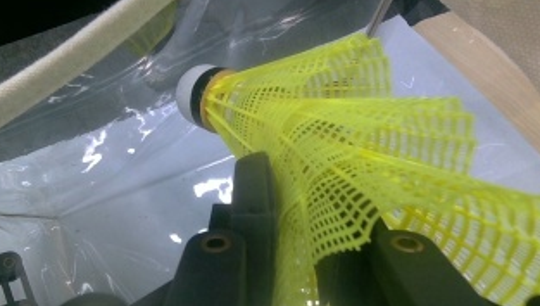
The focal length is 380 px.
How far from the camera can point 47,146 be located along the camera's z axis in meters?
0.296

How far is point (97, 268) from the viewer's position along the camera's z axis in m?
0.246

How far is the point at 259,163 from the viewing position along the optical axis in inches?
4.27

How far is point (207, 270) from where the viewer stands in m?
0.064

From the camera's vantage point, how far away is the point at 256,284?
0.260ft

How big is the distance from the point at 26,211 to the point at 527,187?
38.0cm

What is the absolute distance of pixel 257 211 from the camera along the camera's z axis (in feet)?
0.264

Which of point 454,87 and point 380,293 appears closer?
point 380,293

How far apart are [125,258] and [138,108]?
0.428ft

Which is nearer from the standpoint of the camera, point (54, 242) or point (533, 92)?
point (54, 242)

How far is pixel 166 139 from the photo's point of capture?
30.4 cm

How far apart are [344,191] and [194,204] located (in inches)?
8.10

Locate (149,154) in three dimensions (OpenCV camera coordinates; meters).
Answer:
(-0.097, 0.001, 0.296)

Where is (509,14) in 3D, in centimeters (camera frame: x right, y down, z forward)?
(9.8, -5.7, 15.8)

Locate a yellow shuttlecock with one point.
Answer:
(371, 187)

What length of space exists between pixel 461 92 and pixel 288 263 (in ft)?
1.066

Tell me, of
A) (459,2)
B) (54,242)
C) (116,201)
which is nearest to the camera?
(459,2)

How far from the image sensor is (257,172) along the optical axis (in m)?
0.100
